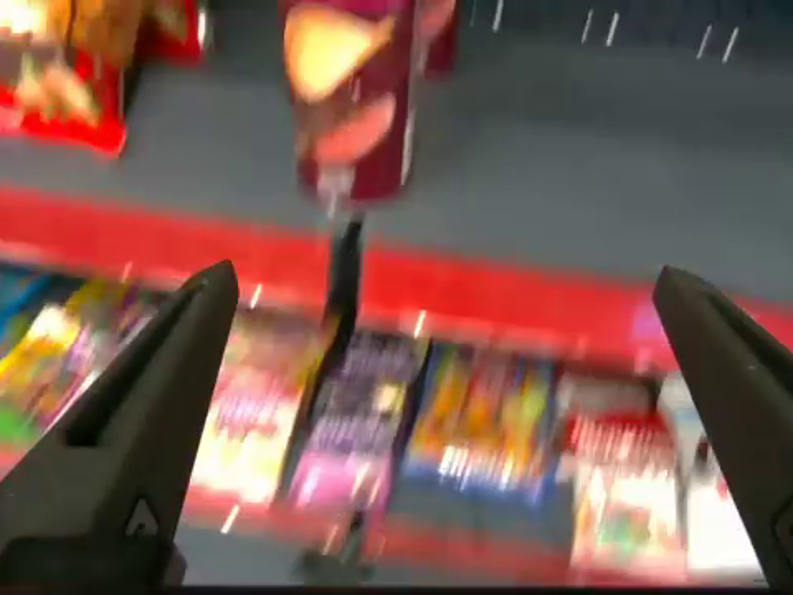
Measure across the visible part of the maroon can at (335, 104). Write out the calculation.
Actual span ≈ 5.9 cm
Edge pixels: (293, 104), (412, 104)
Span in the image = 412 - 293 = 119 px
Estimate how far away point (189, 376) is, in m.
0.097
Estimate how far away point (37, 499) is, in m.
0.068
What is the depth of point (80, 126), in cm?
32.6
